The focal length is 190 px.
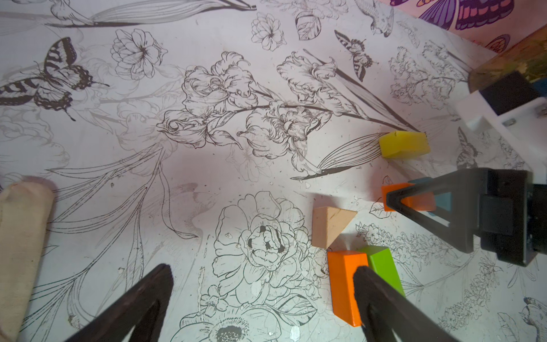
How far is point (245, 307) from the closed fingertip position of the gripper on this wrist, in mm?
119

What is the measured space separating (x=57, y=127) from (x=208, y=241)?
17.2 centimetres

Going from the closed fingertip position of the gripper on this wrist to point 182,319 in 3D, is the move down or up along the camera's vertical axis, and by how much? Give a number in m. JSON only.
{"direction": "down", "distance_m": 0.074}

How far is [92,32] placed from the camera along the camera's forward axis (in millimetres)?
209

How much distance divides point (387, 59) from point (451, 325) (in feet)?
1.30

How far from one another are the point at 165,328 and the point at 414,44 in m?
0.59

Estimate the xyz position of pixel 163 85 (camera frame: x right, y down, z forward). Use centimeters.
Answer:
(-11.4, -8.7, 21.7)

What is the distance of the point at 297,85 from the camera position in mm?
276

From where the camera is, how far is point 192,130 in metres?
0.21

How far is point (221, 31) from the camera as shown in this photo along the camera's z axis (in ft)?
0.85

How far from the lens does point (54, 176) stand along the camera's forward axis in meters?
0.17

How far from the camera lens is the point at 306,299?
20.3 centimetres

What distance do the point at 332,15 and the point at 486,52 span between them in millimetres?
471

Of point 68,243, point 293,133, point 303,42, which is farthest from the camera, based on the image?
point 303,42

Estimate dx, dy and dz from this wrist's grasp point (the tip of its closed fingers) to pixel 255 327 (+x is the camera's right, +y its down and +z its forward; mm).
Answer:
(-9, 93, 88)

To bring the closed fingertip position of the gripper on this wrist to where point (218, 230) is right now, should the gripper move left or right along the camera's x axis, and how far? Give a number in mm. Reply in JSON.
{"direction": "left", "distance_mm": 47}

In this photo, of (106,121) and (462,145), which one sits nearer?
(106,121)

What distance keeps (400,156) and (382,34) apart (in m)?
0.25

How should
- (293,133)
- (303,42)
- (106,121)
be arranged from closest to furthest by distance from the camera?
1. (106,121)
2. (293,133)
3. (303,42)

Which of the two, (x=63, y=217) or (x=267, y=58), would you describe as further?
(x=267, y=58)

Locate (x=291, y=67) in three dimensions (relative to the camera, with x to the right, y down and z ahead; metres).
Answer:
(0.040, -0.138, 0.282)

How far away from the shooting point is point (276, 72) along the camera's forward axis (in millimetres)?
270

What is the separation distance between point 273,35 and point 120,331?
0.33 meters

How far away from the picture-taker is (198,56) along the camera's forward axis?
0.24 metres

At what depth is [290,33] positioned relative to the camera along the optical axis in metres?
0.30

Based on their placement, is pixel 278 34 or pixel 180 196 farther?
pixel 278 34

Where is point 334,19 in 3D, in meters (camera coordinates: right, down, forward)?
(0.126, -0.248, 0.342)
